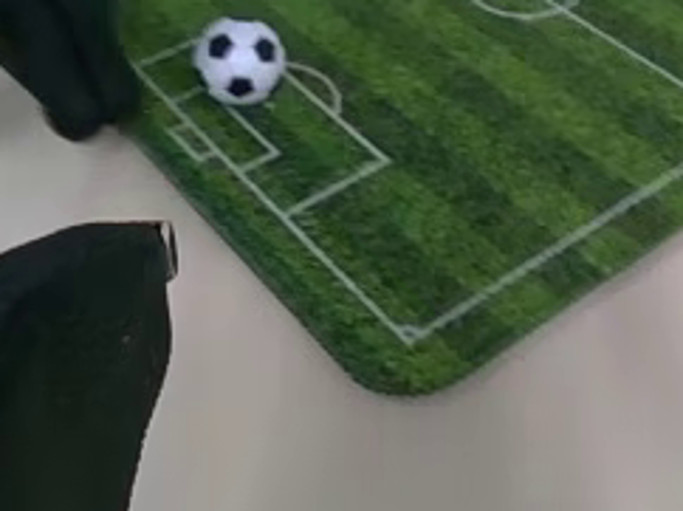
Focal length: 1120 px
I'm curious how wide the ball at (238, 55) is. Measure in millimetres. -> 21 mm
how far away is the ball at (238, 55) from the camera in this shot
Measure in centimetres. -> 28 cm
